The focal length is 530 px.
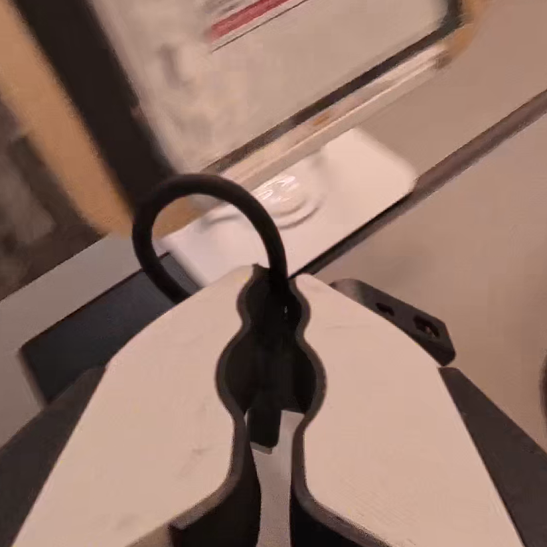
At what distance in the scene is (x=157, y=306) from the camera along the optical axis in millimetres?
480

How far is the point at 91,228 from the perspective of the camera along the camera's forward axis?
1.580m

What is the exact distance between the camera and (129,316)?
479mm

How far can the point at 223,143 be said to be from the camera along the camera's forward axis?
1.151 feet
